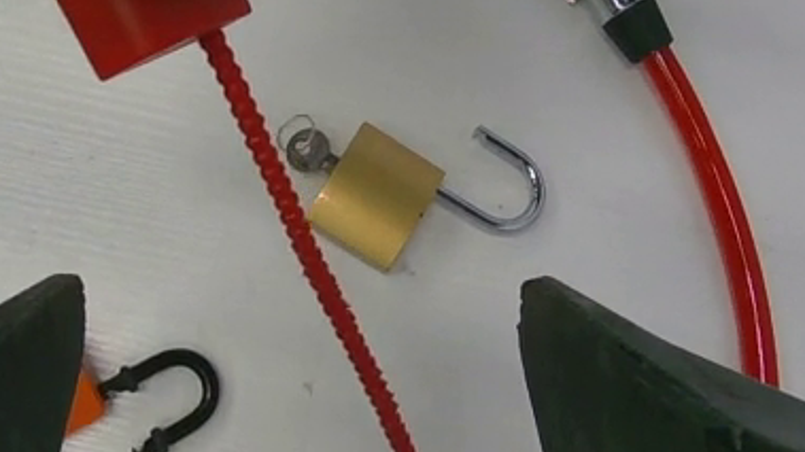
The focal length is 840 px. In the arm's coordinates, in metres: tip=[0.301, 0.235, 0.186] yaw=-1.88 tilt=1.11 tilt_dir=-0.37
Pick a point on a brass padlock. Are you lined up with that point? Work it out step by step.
Brass padlock: pixel (383, 185)
Going straight down, the gripper lands at: (245, 351)
Error right in the picture ≈ 0.052 m
Error up in the picture ≈ 0.063 m
Picture right, in the arm's axes = (cos(yaw), sin(yaw)) = (cos(-1.88), sin(-1.88)) = (-0.304, -0.953)
Picture up, in the arm's axes = (-sin(yaw), cos(yaw)) = (0.953, -0.304)
Move = error right * picture right + error up * picture up = 0.052 * (-0.304, -0.953) + 0.063 * (0.953, -0.304) = (0.044, -0.069) m
Target = tip + move = (0.301, 0.235) + (0.044, -0.069) = (0.345, 0.166) m
Distance to move = sqrt(0.044^2 + (-0.069)^2) = 0.082 m
Lined up (within 0.02 m)? 0.082 >= 0.02, so no
